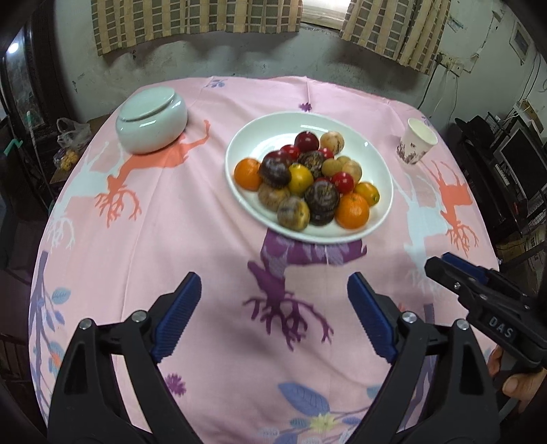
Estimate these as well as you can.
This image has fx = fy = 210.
Question: I need the 3D location of the paper cup in the camera's coordinate frame (x right, y forward, z up). What is it in mm?
Answer: 262, 292, 143

